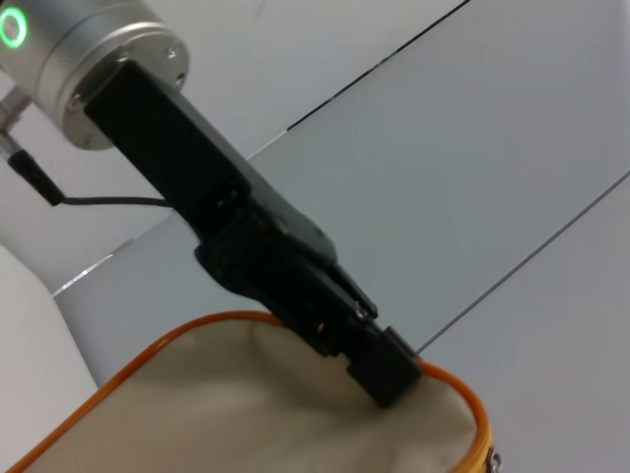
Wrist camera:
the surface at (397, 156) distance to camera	74.8cm
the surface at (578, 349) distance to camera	52.6cm
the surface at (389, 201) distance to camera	70.2cm
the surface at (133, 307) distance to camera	72.7cm
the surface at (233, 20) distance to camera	73.2cm
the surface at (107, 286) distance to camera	76.5cm
